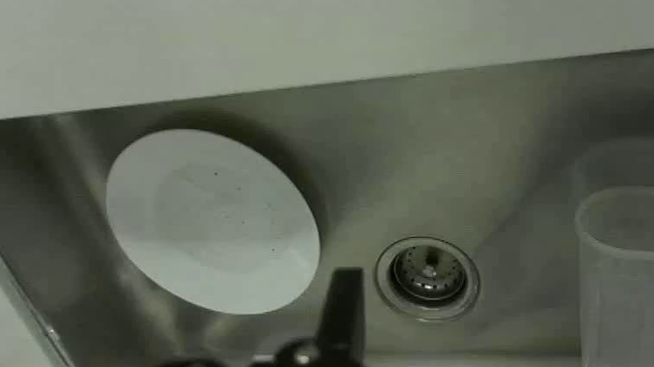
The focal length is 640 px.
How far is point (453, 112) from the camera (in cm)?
56.8
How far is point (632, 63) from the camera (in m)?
0.512
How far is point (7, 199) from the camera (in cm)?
62.0
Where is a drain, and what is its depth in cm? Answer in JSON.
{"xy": [428, 274], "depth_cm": 69.1}
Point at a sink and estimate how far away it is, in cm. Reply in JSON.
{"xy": [443, 149], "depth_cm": 59.3}
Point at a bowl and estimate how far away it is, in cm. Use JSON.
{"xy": [214, 223], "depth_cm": 68.8}
